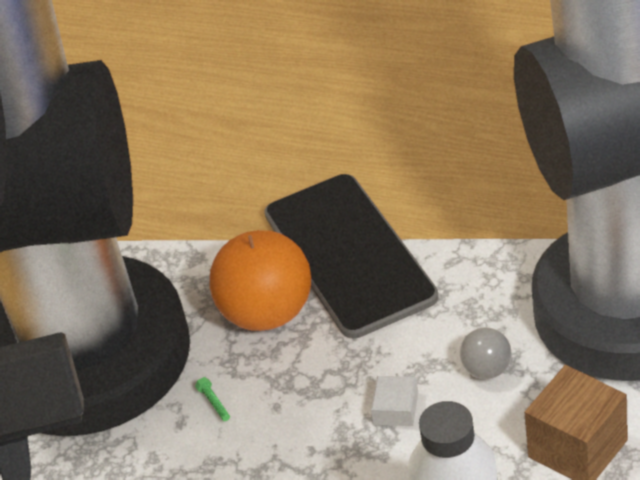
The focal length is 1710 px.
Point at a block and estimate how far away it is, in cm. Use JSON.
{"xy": [576, 425], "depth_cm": 102.8}
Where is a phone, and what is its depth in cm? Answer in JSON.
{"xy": [352, 256], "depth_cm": 121.0}
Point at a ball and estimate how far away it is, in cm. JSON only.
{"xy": [485, 353], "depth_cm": 109.9}
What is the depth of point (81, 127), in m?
1.001
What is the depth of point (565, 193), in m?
1.006
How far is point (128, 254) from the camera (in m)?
1.255
